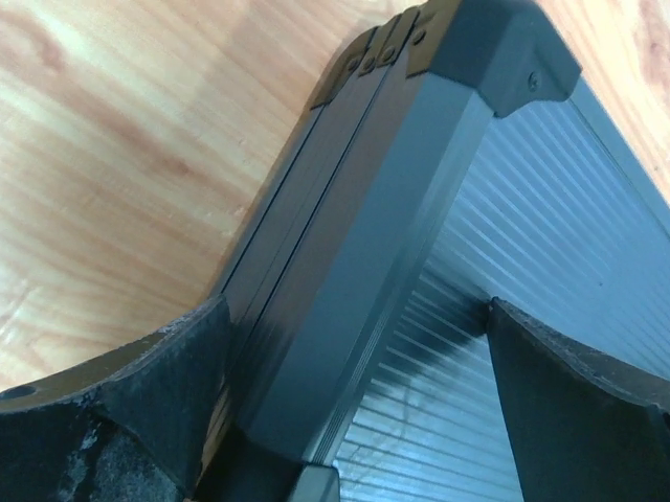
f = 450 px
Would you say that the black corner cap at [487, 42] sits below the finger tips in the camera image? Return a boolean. false
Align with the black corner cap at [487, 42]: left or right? right
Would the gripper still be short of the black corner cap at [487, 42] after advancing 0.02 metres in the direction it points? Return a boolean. true
